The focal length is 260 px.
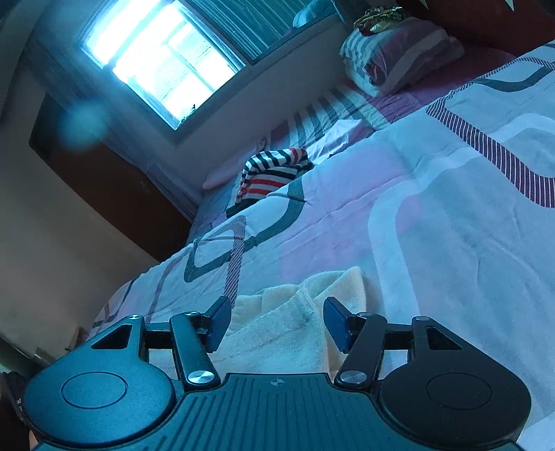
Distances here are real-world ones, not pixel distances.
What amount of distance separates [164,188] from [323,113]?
1.377 m

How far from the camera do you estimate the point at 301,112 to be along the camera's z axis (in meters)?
1.587

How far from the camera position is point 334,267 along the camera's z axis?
22.7cm

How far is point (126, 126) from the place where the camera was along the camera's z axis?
1.655 m

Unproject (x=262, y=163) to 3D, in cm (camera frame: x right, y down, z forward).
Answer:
(-5.4, -25.9, 85.3)

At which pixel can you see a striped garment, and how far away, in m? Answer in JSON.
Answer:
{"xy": [274, 173], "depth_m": 0.825}

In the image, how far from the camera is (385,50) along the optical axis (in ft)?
2.704

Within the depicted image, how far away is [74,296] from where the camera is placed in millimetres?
1802

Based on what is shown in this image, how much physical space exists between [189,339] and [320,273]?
169mm

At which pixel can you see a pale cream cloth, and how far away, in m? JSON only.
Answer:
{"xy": [288, 330], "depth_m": 0.208}

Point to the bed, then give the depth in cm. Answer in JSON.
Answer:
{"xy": [434, 222], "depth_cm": 18.2}

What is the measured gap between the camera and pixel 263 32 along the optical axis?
6.285ft

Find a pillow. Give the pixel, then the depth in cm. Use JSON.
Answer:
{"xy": [402, 56], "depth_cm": 79.9}

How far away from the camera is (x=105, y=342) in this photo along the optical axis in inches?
2.58

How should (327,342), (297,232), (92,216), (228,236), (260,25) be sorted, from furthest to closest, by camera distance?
(92,216), (260,25), (228,236), (297,232), (327,342)

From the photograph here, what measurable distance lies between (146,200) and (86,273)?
3.116ft

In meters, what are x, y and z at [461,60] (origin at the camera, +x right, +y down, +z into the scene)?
(0.820, -0.802, 0.717)

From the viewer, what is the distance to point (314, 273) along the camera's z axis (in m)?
0.239

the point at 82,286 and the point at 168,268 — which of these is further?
the point at 82,286

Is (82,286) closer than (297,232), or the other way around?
(297,232)

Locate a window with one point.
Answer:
[163,59]

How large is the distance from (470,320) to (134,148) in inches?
85.14
